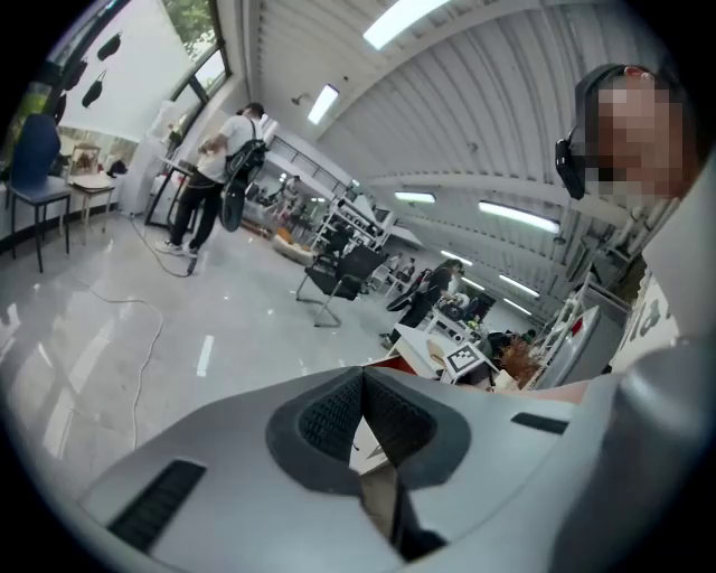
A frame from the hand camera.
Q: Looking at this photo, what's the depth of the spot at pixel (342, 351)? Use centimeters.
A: 160.0 cm
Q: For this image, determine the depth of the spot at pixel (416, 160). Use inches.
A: 105.0 in
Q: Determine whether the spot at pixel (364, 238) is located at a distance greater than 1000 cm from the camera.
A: No
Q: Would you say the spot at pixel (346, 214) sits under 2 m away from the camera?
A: No
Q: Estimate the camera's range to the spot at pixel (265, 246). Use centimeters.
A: 315.2 cm
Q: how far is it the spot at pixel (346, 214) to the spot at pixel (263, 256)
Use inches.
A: 105.5 in
